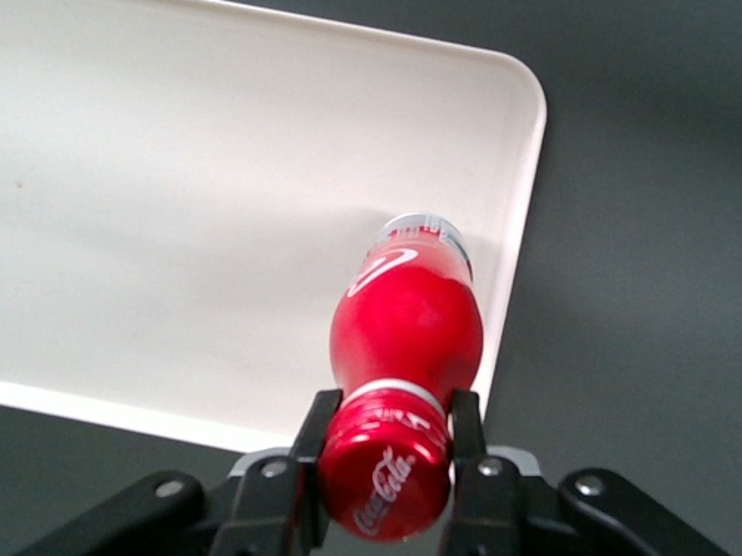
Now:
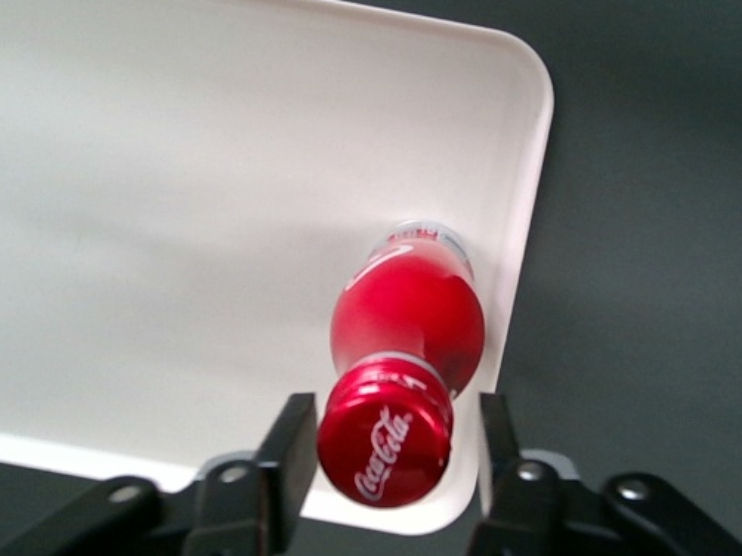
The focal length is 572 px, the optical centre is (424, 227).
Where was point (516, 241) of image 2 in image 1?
[515, 232]
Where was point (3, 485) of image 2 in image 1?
[74, 439]
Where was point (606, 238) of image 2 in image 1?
[593, 230]
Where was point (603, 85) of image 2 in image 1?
[589, 98]
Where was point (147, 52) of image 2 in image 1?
[203, 70]
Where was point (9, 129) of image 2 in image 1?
[87, 135]
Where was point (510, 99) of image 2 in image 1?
[510, 110]
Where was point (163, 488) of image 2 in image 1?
[209, 444]
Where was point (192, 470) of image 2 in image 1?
[235, 429]
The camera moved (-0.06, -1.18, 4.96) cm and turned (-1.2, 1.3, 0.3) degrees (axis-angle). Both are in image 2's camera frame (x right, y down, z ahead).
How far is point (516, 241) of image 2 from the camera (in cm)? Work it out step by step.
Same point in image 1: (515, 232)
Lens distortion: small
Corrected for the turn = (515, 232) rotated by (1.2, -1.3, -0.3) degrees = (502, 220)
Shift in y = 220 - 241 = -21 px
Pixels from centre = 220 - 227 = -7 px
Depth = (focal length * move down - pixels from centre * move ahead) / shift = (572 * (-1.18) - (-7) * 4.96) / (-21) = (-674.96 - (-34.72)) / (-21) = -640.24 / (-21) = 30.5 cm
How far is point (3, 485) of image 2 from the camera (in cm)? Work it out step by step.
Same point in image 1: (74, 439)
Lens distortion: small
Corrected for the turn = (74, 439) rotated by (1.2, -1.3, -0.3) degrees = (60, 430)
Shift in x = 60 - 3 = 57 px
Pixels from centre = 60 - 424 = -364 px
Depth = (focal length * move right - pixels from centre * move ahead) / shift = (572 * (-0.06) - (-364) * 4.96) / 57 = (-34.32 - (-1805.44)) / 57 = 1771.12 / 57 = 31.1 cm
